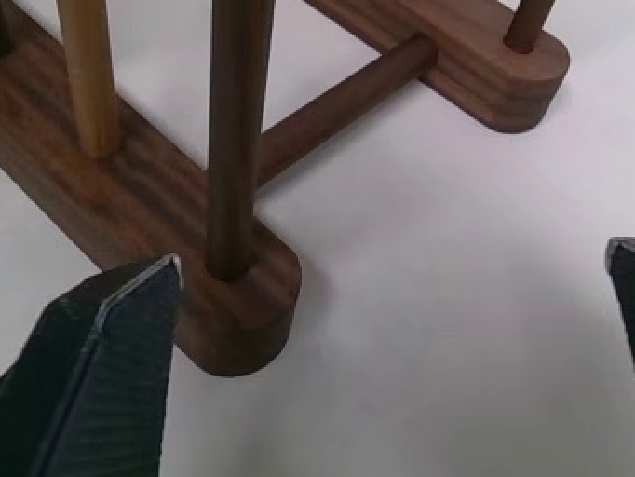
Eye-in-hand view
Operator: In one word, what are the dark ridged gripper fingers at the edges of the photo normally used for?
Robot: Grasping
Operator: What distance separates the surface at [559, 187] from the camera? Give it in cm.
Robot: around 17.1 centimetres
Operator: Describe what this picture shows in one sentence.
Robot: A dark brown wooden frame with rounded base bars, upright dowels and a connecting crossbar stands on a plain white surface, with dark gripper fingers at the left and right edges.
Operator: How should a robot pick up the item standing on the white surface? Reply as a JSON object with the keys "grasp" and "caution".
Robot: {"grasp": "close the fingers around one of the sturdy upright dowels", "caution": "lift slowly and keep it level so it does not tip or knock against anything"}
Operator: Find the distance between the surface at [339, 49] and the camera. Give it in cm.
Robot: around 19.8 centimetres
